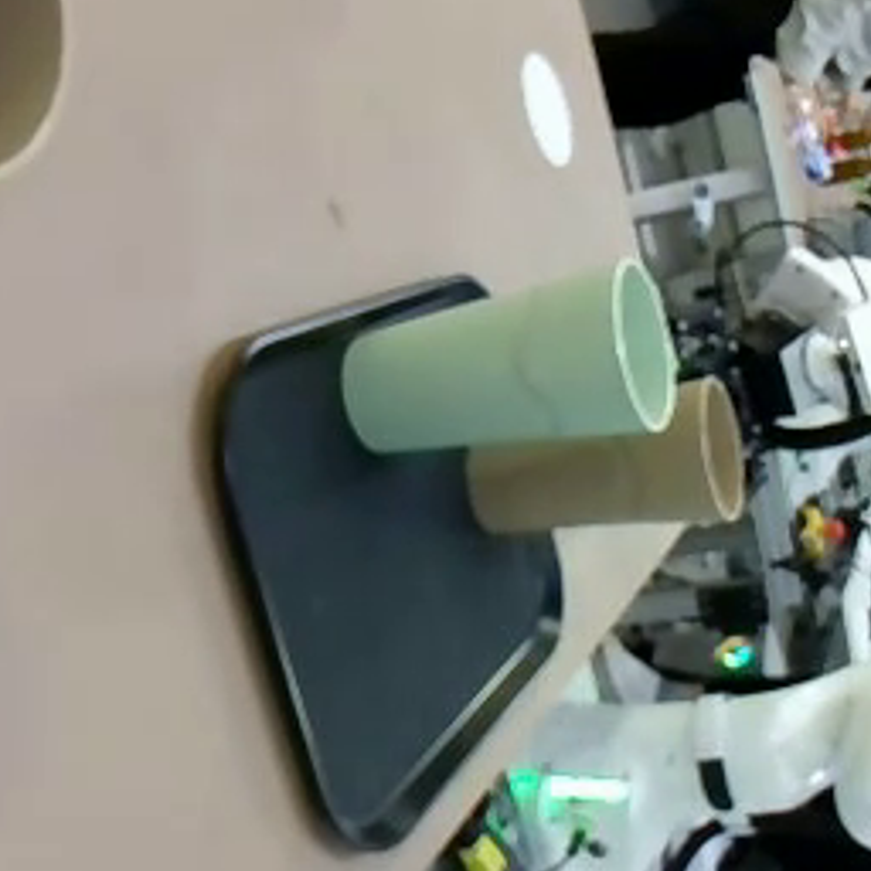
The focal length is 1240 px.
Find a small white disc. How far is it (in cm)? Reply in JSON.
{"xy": [549, 107], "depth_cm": 101.9}
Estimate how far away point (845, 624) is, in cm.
251.1
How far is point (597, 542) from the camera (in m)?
0.969
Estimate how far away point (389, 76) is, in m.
0.754
